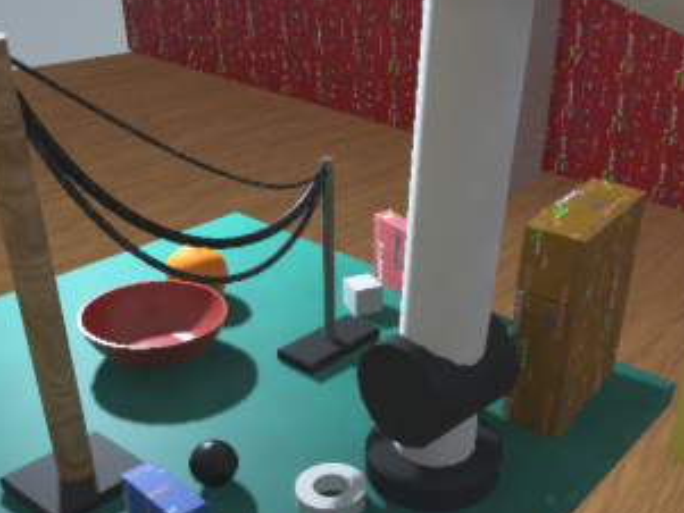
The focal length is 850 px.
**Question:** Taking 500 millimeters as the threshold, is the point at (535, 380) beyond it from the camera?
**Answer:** yes

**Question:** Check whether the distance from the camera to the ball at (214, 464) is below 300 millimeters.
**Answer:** no

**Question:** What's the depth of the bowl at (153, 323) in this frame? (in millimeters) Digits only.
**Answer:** 1036

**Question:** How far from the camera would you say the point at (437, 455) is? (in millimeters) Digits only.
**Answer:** 744

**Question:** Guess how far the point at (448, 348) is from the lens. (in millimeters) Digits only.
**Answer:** 695

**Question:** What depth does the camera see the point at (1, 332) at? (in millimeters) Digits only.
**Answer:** 1038

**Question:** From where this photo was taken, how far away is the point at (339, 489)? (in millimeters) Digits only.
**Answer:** 774

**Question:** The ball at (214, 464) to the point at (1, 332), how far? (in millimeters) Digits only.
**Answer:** 394

